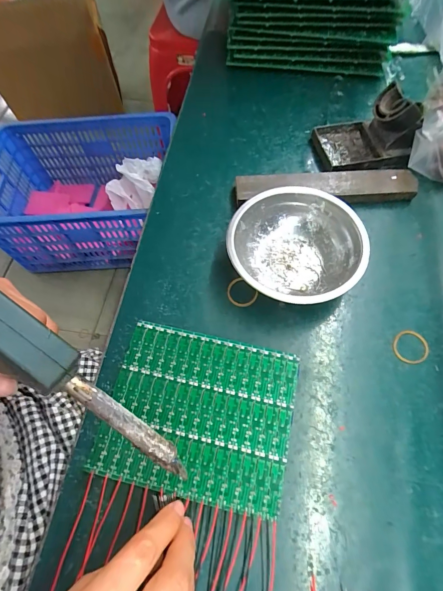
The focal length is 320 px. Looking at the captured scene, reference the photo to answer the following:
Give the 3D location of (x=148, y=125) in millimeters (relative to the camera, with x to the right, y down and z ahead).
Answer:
(-232, -537, 1007)

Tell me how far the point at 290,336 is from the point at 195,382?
99 mm

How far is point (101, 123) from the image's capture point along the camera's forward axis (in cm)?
101.0

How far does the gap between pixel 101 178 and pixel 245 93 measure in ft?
2.980

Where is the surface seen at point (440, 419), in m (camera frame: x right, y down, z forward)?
(0.183, 0.104, 0.267)

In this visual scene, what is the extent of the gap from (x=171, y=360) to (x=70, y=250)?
0.863m

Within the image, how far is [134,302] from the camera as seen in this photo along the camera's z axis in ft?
1.041

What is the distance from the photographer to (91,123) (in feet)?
3.309

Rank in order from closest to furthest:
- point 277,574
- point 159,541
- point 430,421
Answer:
point 159,541 → point 277,574 → point 430,421

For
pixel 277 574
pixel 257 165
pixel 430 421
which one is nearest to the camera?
pixel 277 574

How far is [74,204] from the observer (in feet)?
3.714

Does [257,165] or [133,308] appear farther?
[257,165]

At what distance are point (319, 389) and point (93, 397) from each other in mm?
187

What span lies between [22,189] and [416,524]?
1.278m

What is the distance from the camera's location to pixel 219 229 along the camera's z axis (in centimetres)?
35.2

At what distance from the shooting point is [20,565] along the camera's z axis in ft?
0.919

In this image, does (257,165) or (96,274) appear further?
(96,274)

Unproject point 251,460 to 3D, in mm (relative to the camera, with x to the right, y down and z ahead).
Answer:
(23, 128, 247)

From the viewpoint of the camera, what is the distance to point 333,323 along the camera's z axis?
0.305m

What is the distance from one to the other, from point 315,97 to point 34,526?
59.0 cm

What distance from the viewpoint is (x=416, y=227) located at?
34.8 centimetres

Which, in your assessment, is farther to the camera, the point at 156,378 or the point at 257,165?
the point at 257,165

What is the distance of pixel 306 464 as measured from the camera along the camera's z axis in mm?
256
